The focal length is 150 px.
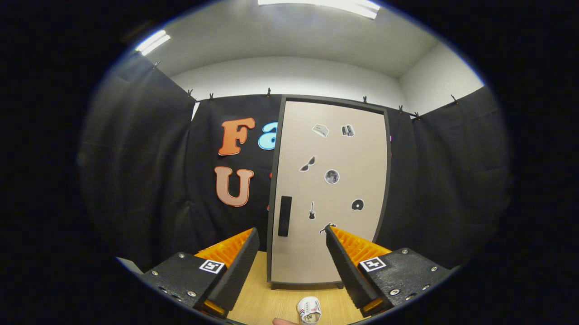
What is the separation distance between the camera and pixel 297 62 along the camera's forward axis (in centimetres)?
146.3

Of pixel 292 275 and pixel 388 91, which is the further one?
pixel 388 91

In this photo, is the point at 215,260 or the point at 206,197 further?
the point at 206,197

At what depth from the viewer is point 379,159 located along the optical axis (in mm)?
396

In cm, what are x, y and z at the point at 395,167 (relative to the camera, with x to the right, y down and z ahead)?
(74.9, -0.6, 91.1)

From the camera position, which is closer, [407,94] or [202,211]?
[202,211]

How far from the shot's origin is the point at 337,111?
1.352 ft

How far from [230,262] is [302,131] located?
393 mm

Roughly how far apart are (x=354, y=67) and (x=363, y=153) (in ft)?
6.734

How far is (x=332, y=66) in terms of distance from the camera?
4.822 feet

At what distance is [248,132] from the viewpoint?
3.091 feet

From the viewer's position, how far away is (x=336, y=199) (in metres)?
0.393

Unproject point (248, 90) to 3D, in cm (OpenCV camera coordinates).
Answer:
(-50.4, -99.6, 137.9)

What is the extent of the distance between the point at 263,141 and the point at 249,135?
0.122m

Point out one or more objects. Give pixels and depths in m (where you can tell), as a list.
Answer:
- shoe cabinet [332,189]: 0.395 m
- black recessed handle [285,215]: 0.387 m
- white shoe [309,310]
- wooden floor [258,302]

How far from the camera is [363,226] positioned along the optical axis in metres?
0.384

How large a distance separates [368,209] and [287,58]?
2.185 m

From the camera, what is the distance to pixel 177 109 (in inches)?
30.38
